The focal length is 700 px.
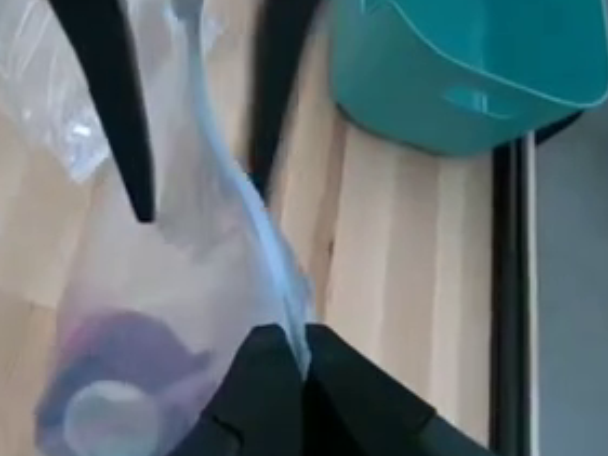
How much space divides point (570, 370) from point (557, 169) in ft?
1.678

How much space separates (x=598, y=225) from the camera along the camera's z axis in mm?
1820

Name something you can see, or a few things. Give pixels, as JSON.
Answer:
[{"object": "bandage", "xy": [115, 387]}]

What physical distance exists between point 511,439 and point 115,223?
0.314 m

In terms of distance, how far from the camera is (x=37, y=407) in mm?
386

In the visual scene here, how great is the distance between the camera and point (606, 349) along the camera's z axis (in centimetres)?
167.8

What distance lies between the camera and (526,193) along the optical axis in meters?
0.611

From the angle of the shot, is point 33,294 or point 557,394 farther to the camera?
point 557,394

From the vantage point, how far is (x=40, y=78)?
42.0 cm

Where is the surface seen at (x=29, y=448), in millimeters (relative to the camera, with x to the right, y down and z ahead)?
(-154, 124, 376)

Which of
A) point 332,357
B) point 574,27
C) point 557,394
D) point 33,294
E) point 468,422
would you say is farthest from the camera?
point 557,394

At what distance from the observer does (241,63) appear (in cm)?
54.8

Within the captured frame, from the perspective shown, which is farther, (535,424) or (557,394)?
(557,394)

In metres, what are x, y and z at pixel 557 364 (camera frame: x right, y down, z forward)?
(0.547, 0.300, 1.595)

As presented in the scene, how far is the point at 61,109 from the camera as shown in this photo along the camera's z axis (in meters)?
0.422

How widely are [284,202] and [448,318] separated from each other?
0.153 m

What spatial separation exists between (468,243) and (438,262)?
1.47 inches

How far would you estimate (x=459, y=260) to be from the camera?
1.867 feet
